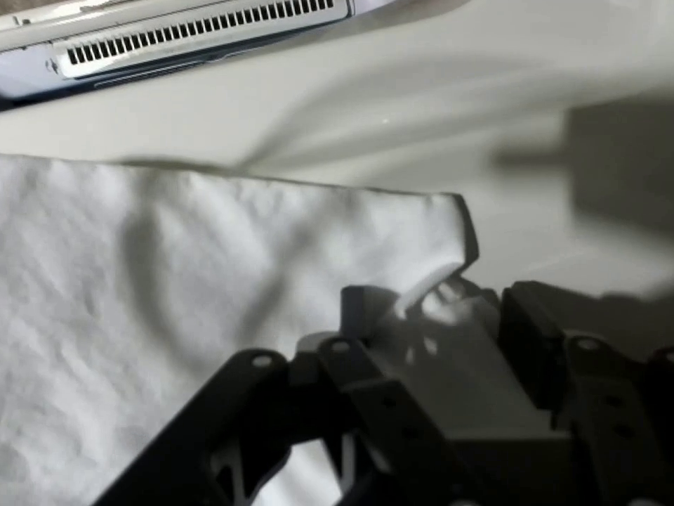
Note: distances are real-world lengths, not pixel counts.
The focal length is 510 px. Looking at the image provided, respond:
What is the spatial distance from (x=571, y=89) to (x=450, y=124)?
0.142 feet

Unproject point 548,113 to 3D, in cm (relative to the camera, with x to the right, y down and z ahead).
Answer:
(7.2, -4.7, 17.4)

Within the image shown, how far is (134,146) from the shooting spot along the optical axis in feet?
0.604

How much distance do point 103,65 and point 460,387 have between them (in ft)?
1.804

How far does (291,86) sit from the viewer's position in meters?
0.184

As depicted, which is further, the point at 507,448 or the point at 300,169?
the point at 300,169

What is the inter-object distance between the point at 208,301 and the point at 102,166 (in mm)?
61

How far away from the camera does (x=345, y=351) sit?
123mm

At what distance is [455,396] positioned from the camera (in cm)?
17.0

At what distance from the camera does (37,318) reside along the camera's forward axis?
0.603 ft

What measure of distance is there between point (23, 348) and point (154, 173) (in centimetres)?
7.8

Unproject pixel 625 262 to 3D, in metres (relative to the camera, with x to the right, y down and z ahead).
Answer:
(0.100, 0.003, 0.177)

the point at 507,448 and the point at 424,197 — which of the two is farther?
the point at 424,197

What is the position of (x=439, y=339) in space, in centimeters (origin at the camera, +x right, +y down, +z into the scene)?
(3.5, 3.0, 17.5)

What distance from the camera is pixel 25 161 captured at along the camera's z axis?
7.33 inches

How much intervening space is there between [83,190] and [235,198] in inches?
2.15

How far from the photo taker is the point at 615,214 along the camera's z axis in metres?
0.174

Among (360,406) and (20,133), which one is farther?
(20,133)

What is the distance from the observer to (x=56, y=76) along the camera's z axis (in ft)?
1.866

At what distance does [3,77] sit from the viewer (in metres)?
0.567

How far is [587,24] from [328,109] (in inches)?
3.80
